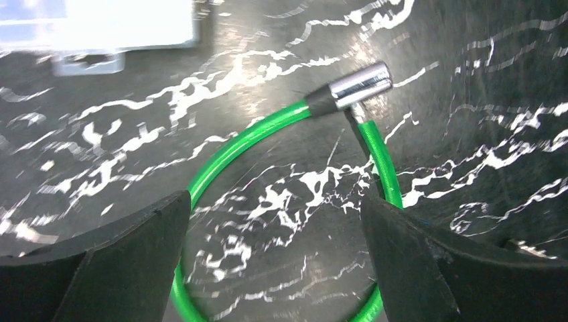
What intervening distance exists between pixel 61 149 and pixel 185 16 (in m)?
0.15

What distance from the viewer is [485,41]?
20.3 centimetres

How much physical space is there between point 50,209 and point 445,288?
29.1 centimetres

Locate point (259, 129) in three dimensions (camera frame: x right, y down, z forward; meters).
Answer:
(-0.014, -0.025, 0.213)

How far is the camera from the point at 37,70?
0.22m

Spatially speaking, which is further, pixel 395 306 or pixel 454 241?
pixel 395 306

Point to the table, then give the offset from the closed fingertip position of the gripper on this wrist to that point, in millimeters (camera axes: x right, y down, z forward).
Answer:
(468,80), offset (140, -78, 58)

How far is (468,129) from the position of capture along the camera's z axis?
0.21m

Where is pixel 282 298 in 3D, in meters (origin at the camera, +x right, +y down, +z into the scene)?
(0.003, 0.115, 0.246)

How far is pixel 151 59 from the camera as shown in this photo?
21.7 cm

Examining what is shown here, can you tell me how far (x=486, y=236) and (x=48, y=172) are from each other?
1.179ft

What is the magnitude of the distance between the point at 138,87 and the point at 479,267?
0.768 ft

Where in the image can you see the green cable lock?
(231, 146)

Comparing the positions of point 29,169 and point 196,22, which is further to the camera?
point 29,169

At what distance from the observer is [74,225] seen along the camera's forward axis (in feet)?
0.80

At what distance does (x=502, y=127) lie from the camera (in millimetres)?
212

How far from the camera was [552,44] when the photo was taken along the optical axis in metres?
0.20

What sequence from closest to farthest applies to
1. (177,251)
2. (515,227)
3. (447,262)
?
(447,262) → (177,251) → (515,227)

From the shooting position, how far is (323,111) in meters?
0.20
